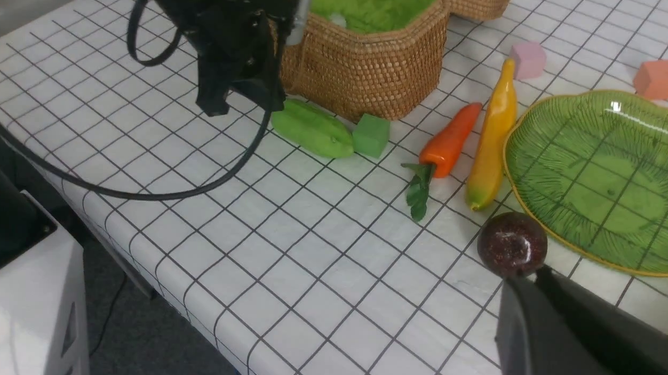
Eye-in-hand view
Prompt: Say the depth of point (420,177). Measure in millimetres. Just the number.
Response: 508

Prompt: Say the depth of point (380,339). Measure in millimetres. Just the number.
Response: 446

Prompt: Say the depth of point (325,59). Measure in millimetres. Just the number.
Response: 561

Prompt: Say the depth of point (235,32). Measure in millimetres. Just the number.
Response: 404

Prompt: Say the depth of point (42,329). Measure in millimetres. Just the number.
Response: 511

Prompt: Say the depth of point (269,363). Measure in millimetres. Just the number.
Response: 439

